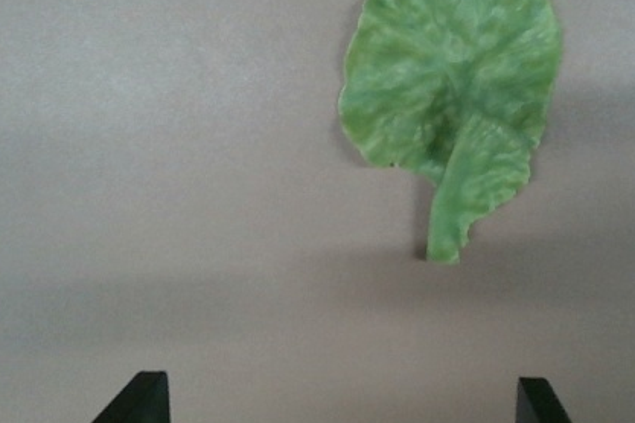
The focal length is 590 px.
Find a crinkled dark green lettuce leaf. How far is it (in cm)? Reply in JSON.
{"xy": [456, 49], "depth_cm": 29.0}
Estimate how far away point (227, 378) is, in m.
0.317
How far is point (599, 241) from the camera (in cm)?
31.1
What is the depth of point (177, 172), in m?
0.301
